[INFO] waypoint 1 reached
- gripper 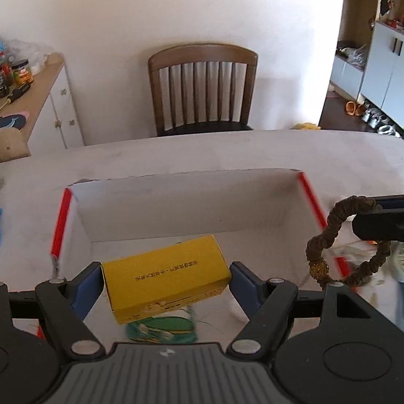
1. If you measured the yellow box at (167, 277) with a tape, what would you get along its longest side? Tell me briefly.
I'd say 6.7 cm.
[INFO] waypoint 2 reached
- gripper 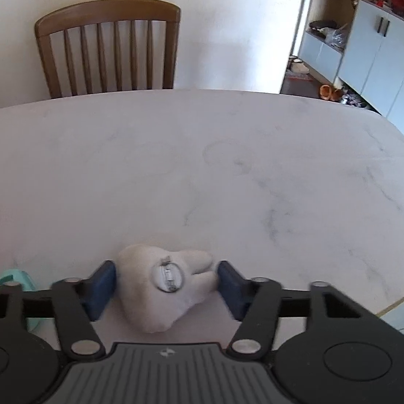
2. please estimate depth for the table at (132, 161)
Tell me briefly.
I'd say 23.0 cm.
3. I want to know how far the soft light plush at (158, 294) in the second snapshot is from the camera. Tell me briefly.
Depth: 13.1 cm.
